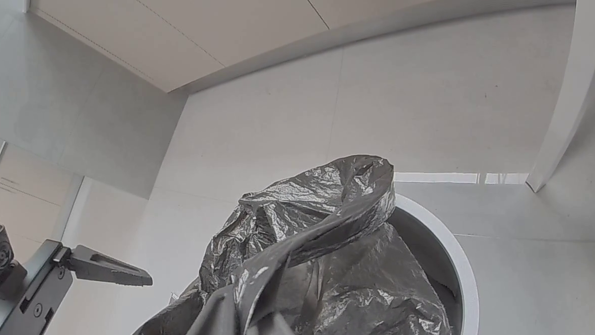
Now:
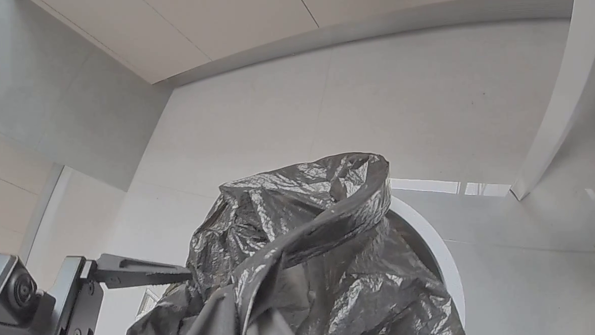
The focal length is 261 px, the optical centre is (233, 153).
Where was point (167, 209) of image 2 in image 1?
[189, 215]
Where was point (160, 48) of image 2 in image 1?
[173, 57]
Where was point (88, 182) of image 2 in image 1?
[110, 191]
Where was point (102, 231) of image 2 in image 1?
[126, 240]
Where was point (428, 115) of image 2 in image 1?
[442, 111]
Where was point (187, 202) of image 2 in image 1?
[209, 207]
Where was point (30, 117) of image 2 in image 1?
[51, 132]
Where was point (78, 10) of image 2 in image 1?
[90, 26]
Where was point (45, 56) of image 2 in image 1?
[61, 72]
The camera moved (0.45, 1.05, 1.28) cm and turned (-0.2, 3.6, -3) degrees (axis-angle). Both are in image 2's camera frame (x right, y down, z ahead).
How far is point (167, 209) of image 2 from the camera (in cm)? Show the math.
Same point in image 1: (189, 215)
Lens distortion: small
Without the rotation = (189, 215) rotated by (0.2, -3.6, 3) degrees = (169, 212)
Shift in y = 212 - 209 = 3 px, too small to triangulate
Depth by eye ≈ 81.1 cm
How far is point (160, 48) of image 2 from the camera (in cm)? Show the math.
Same point in image 1: (173, 57)
Lens distortion: too large to triangulate
Depth by eye ≈ 81.4 cm
